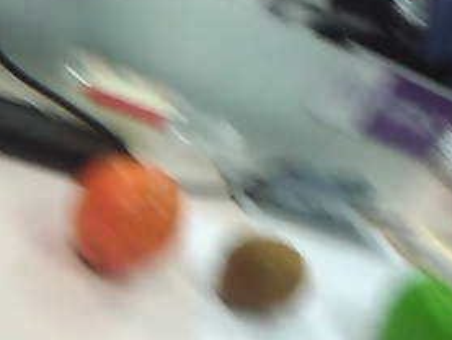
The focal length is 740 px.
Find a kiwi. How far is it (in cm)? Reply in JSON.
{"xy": [261, 275], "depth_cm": 51.2}
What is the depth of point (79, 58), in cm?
66.1
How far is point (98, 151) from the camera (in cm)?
63.3
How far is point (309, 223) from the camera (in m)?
0.738
